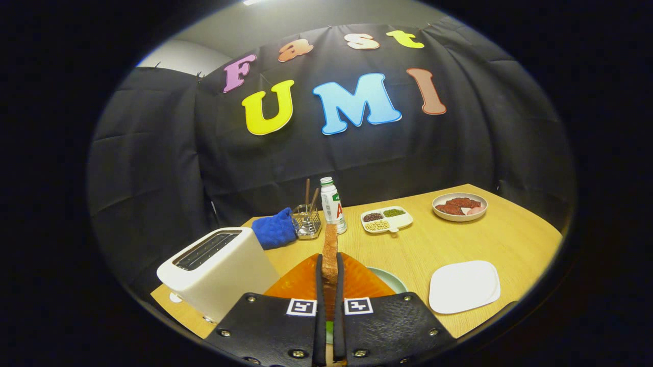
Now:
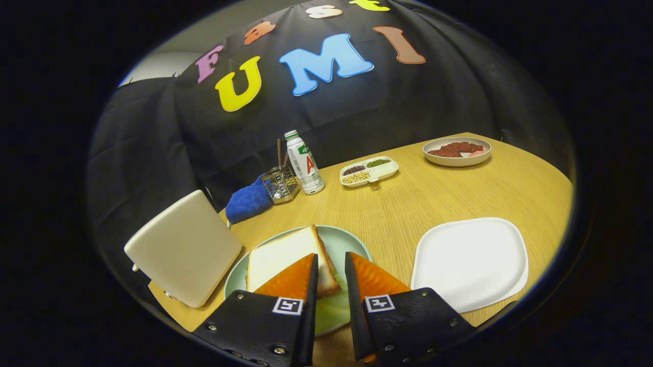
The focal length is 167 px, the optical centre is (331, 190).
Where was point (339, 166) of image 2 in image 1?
[357, 210]
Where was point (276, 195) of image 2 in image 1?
[301, 231]
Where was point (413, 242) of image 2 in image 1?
[427, 280]
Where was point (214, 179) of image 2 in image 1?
[224, 197]
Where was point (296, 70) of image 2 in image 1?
[328, 106]
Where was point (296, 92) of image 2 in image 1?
[325, 130]
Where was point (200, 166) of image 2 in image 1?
[212, 182]
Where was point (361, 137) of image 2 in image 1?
[378, 183]
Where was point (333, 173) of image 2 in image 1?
[354, 217]
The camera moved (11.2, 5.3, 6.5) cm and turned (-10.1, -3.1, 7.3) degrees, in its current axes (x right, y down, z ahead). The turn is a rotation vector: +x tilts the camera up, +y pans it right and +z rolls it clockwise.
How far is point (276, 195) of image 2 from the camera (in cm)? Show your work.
Match in image 1: (301, 231)
Lens distortion: too large to triangulate
Estimated depth ≈ 48.3 cm
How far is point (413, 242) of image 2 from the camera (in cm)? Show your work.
Match in image 1: (427, 280)
Lens distortion: too large to triangulate
Estimated depth ≈ 19.1 cm
